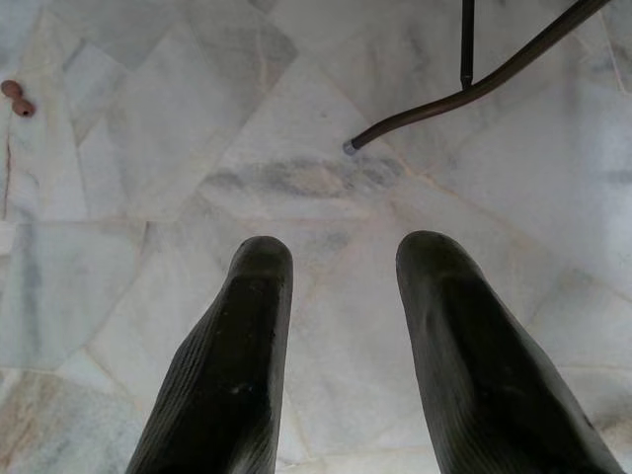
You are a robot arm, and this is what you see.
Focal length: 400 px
Q1. Quick one: depth of the spot at pixel (x=153, y=146)? Use cm.
A1. The spot at pixel (x=153, y=146) sits about 87.4 cm away.

Q2. Quick one: depth of the spot at pixel (x=59, y=153)? Use cm.
A2. The spot at pixel (x=59, y=153) sits about 93.1 cm away.

Q3. Quick one: depth of the spot at pixel (x=592, y=55)? Use cm.
A3. The spot at pixel (x=592, y=55) sits about 70.4 cm away.

Q4. Quick one: depth of the spot at pixel (x=138, y=126)? Use cm.
A4. The spot at pixel (x=138, y=126) sits about 89.3 cm away.

Q5. Quick one: depth of the spot at pixel (x=575, y=212)? Use cm.
A5. The spot at pixel (x=575, y=212) sits about 65.3 cm away.

